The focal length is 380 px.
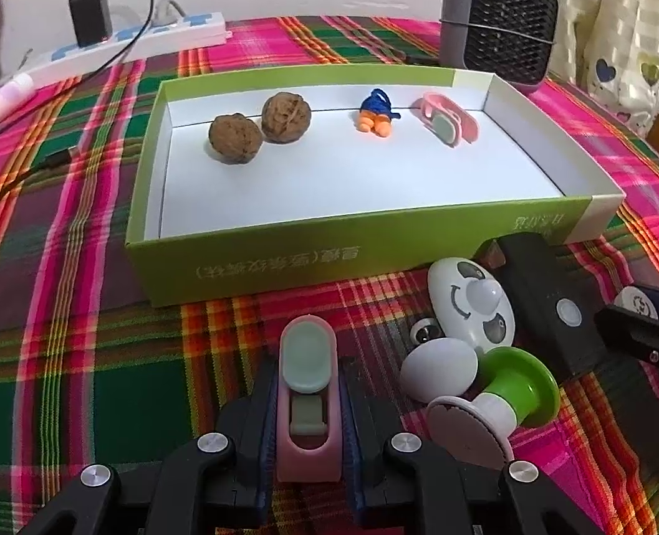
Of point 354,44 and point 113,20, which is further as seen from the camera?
point 113,20

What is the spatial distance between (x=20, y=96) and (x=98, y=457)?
1.188 feet

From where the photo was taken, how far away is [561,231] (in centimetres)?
16.9

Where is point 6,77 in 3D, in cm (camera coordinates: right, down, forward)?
(-47.0, -28.6, 36.3)

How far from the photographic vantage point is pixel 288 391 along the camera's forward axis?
10.3 cm

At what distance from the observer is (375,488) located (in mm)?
69

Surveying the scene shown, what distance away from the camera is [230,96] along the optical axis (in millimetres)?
220

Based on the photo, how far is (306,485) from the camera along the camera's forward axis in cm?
10.4

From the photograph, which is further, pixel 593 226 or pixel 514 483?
pixel 593 226

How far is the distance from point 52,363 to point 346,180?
0.538ft

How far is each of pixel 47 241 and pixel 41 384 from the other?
0.082 m

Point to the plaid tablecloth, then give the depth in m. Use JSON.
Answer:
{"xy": [26, 378], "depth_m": 0.112}

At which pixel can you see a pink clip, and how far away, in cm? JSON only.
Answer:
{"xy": [307, 402], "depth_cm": 10.2}

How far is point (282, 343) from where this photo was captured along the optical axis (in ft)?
0.367

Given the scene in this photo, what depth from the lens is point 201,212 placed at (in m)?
0.174

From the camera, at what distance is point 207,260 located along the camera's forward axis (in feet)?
0.411

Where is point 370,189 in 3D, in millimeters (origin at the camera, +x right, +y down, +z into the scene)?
(21, -40, 195)

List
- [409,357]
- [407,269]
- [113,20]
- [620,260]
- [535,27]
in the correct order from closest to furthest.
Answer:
[409,357] → [407,269] → [620,260] → [535,27] → [113,20]

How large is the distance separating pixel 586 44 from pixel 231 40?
703mm
